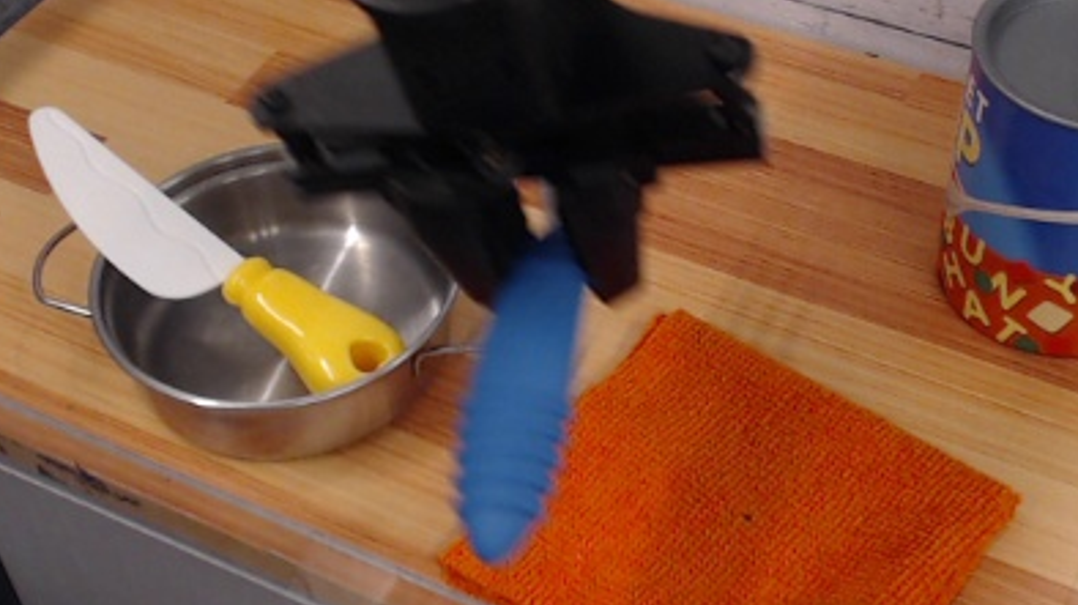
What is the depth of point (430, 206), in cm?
34.1
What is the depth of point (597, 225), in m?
0.343
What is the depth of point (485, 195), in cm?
36.1
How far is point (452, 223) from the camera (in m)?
0.346
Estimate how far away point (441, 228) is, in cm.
34.8
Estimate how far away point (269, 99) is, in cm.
33.7
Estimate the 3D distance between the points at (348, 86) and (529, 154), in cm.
3.9
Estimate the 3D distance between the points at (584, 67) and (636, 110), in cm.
1.9
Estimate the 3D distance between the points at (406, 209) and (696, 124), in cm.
6.2
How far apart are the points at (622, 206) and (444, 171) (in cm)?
3.7
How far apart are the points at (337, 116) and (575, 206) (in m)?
0.051
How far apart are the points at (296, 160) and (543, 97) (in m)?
0.064
